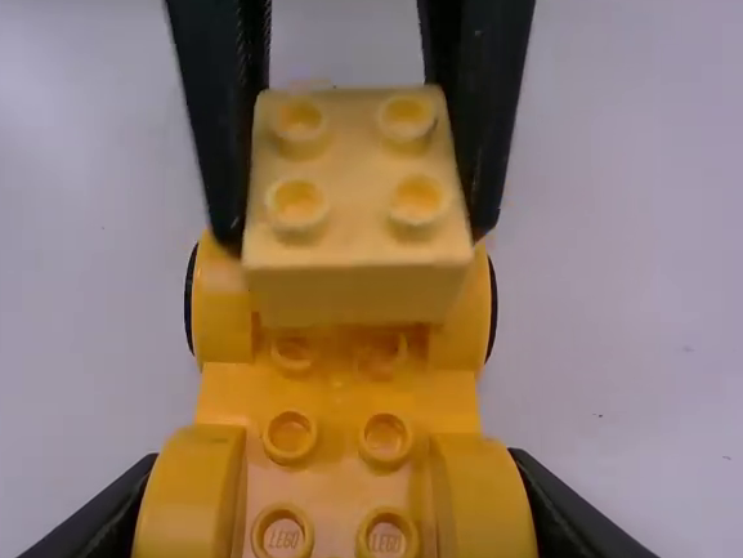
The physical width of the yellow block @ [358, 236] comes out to 0.03 m.
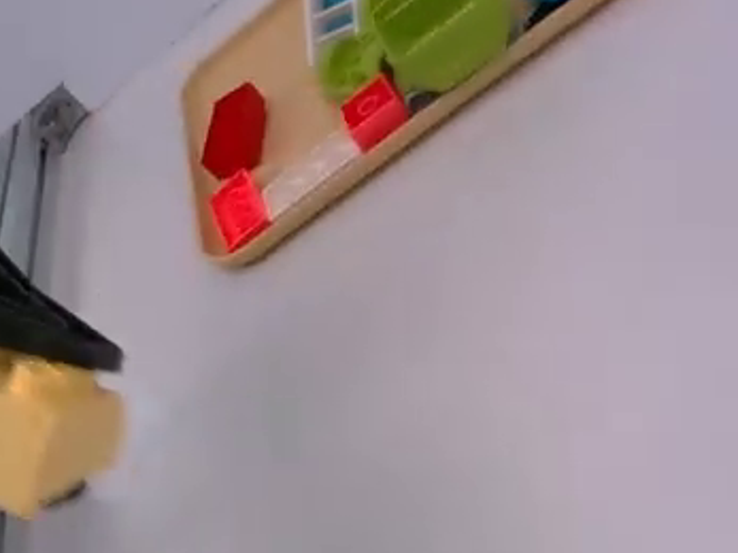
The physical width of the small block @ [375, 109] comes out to 0.03 m.
